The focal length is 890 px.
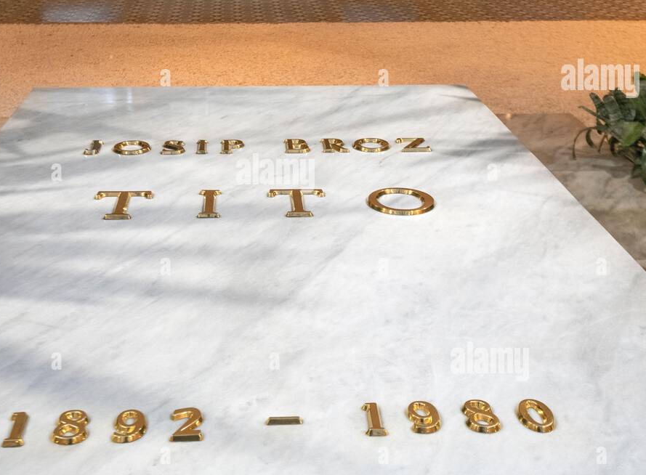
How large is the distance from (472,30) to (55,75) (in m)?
3.81

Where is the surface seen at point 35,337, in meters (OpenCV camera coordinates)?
(-0.64, 0.22, 1.97)

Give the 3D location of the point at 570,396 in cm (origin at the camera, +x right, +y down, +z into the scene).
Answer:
(50, 32, 184)

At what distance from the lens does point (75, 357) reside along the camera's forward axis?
75.1 inches

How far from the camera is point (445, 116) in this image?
12.1 feet

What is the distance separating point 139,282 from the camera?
224 cm

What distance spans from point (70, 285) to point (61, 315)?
162 millimetres

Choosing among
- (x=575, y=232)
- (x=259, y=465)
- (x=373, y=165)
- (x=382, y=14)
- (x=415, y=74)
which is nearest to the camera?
(x=259, y=465)

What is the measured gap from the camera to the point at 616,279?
234 centimetres

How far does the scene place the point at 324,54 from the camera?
7016 mm

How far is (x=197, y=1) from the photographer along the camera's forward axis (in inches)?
372

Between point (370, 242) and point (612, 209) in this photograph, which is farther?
point (612, 209)

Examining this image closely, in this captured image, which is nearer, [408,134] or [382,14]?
[408,134]

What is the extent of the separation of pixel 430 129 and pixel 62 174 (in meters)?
1.44

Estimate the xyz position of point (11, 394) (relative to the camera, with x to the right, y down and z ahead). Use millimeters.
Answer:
(-627, 316, 1775)

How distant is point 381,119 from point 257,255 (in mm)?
1378

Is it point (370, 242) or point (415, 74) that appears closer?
point (370, 242)

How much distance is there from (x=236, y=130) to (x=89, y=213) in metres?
0.91

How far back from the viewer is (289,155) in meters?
3.14

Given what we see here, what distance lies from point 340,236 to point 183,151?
2.94 ft

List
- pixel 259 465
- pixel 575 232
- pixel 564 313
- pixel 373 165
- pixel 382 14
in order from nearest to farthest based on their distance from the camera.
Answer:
pixel 259 465
pixel 564 313
pixel 575 232
pixel 373 165
pixel 382 14

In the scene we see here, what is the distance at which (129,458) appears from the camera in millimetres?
1609

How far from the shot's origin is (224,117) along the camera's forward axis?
11.7 feet
